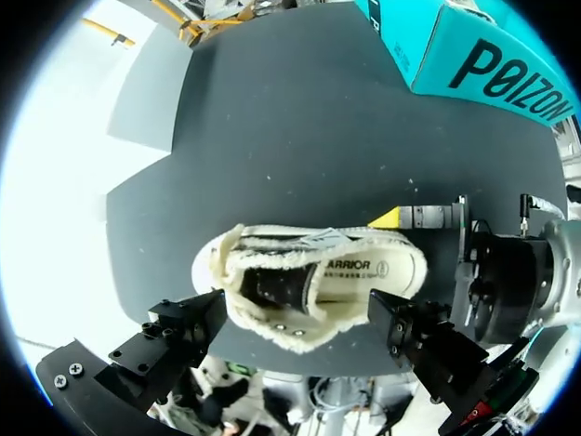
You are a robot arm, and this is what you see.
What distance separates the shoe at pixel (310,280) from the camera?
5.9 inches.
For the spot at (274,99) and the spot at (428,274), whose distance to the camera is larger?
The spot at (274,99), I'd say.
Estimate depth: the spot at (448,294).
Estimated at 6.8 inches.
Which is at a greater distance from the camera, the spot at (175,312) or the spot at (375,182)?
Farther: the spot at (375,182)
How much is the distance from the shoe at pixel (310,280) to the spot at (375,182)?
Looks like 5.1 inches.
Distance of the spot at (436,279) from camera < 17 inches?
yes
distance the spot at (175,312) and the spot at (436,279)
Straight line: 9.9 inches.
